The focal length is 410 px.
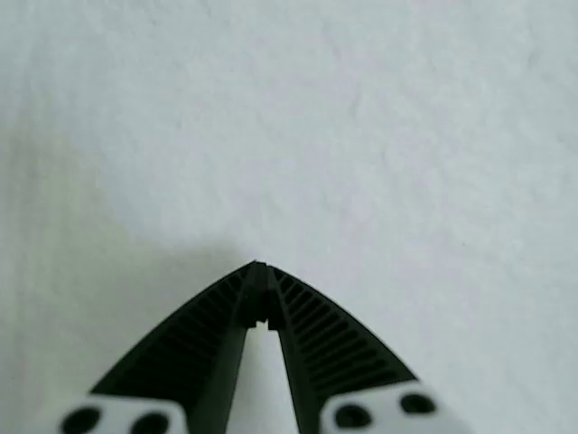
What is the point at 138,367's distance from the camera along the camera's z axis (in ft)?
0.29

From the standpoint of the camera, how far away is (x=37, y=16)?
0.17 metres

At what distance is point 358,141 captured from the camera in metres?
0.15

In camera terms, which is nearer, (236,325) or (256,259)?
(236,325)

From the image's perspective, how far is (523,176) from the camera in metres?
0.14

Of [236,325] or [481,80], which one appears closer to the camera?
[236,325]

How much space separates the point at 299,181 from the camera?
14.8 centimetres

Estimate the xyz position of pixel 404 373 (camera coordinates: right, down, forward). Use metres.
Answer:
(0.024, 0.033, 0.086)

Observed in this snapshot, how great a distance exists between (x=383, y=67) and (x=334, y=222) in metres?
0.06

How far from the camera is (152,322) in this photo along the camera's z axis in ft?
0.47

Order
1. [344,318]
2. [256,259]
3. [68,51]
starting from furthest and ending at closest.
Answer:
[68,51]
[256,259]
[344,318]

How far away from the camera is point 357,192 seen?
0.477 ft

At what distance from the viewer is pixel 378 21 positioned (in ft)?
0.51

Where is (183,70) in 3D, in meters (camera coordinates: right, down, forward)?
(-0.040, -0.056, 0.158)

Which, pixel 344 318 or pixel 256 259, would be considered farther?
pixel 256 259

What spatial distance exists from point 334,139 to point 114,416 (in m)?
0.11

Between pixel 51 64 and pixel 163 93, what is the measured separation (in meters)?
0.05

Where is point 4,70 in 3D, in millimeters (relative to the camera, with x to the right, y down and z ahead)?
(-113, -59, 162)

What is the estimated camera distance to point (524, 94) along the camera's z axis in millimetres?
147

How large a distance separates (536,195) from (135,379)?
136 millimetres

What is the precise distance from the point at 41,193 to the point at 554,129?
7.39 inches

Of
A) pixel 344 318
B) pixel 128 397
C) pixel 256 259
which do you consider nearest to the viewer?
pixel 128 397

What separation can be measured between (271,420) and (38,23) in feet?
0.58
